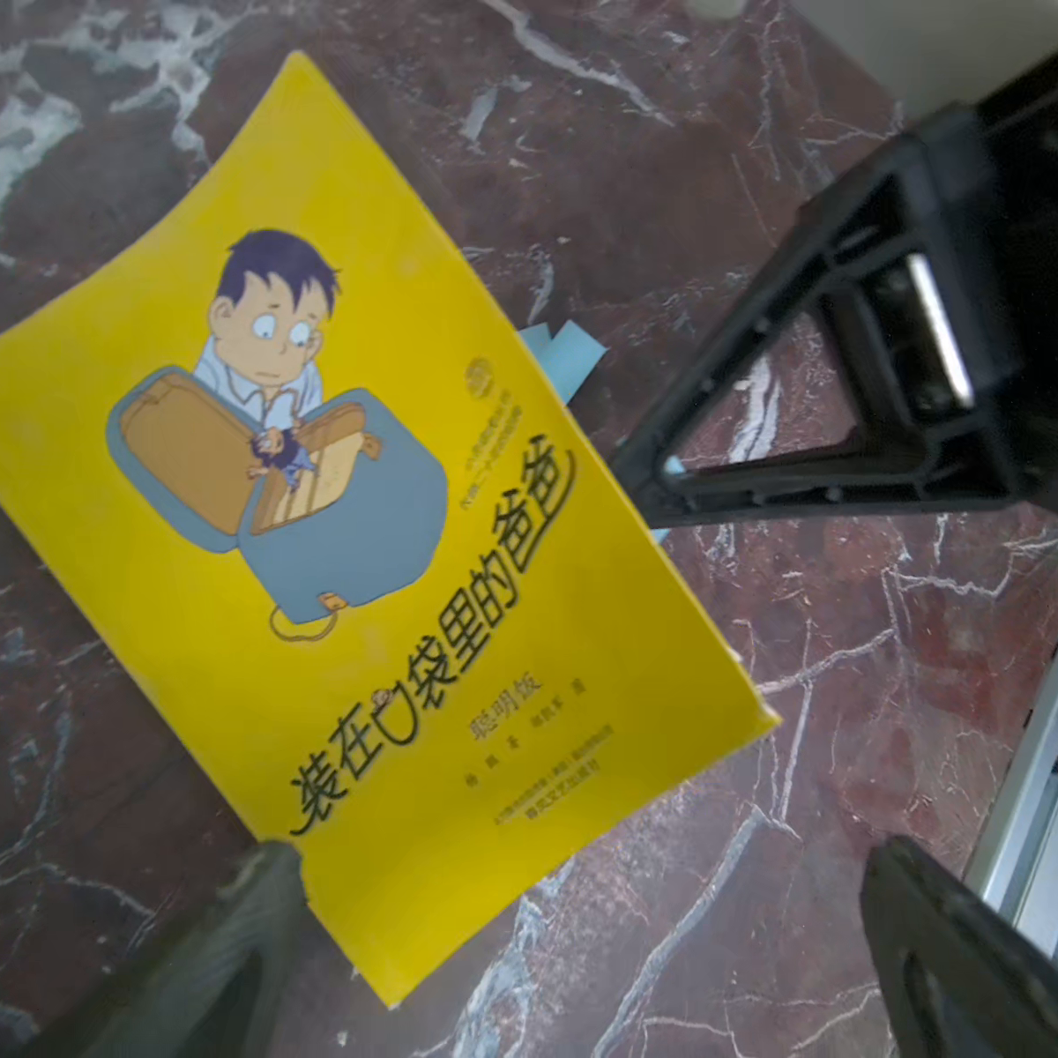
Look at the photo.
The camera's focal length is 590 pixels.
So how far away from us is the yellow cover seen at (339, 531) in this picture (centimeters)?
16.8cm

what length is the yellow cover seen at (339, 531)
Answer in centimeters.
21.1cm

